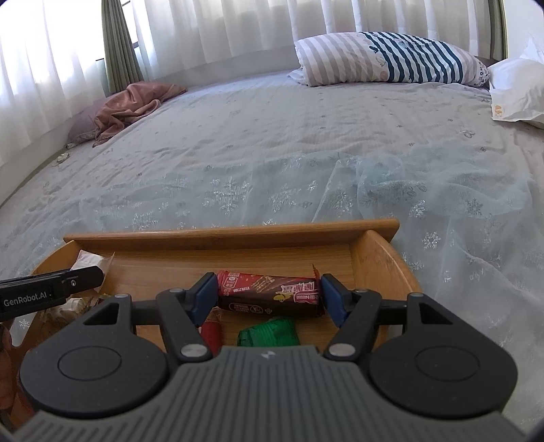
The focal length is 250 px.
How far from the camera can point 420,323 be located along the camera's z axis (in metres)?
0.064

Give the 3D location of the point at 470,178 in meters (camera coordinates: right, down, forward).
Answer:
(0.253, -0.049, 0.245)

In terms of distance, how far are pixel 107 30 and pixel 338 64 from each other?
4.397 ft

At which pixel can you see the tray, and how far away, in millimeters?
(231,235), 211 millimeters

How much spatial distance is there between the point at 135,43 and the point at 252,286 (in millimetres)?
1755

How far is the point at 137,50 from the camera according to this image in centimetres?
119.2

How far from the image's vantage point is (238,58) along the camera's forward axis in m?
1.243

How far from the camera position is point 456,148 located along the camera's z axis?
32.5 centimetres

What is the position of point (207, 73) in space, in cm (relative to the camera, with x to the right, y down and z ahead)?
(-37.9, -86.3, 131.3)

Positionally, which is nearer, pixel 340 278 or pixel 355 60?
pixel 340 278

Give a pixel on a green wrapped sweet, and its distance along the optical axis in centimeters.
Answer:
[269, 332], 13.4 centimeters

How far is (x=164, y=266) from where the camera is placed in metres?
0.213

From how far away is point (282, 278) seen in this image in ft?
0.479

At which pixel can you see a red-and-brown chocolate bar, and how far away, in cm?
(272, 295), 13.5 cm

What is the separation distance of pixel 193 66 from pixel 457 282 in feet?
5.276

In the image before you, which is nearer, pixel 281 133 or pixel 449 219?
pixel 449 219

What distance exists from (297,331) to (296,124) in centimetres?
42.5

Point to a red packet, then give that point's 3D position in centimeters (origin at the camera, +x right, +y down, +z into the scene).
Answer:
(210, 329), at (-3.8, 7.1, 14.7)

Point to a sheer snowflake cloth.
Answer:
(424,190)

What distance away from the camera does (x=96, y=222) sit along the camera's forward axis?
302 mm

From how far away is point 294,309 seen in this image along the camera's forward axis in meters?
0.133
